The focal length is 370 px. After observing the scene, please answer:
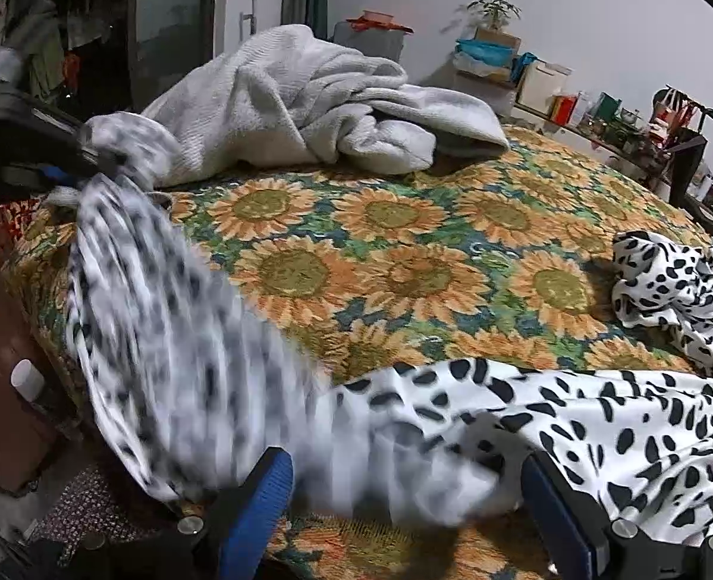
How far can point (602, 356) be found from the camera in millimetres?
181

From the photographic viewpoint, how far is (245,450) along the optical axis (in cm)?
11.9

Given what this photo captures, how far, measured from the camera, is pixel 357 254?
24.1 centimetres

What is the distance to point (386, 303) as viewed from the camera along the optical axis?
0.209 metres

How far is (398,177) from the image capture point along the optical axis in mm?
320

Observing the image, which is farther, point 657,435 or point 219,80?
point 219,80

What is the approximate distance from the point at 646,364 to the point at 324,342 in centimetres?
20.2

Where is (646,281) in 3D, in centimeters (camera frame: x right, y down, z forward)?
(18.6, -1.4, 18.4)

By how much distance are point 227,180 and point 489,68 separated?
78.93 inches

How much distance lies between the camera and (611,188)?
14.04 inches

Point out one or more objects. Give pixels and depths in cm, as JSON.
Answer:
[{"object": "shelf", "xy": [577, 137], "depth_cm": 174.0}, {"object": "sunflower bedspread", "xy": [401, 272], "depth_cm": 22.8}]

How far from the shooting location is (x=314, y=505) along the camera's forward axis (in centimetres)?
12.3

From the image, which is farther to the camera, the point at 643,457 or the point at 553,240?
the point at 553,240

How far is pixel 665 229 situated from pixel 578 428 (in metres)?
0.359

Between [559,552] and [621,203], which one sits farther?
[621,203]

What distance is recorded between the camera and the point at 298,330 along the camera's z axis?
197mm

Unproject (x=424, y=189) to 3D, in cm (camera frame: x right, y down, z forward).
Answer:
(5.6, -8.9, 30.7)

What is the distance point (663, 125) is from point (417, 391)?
6.814 feet
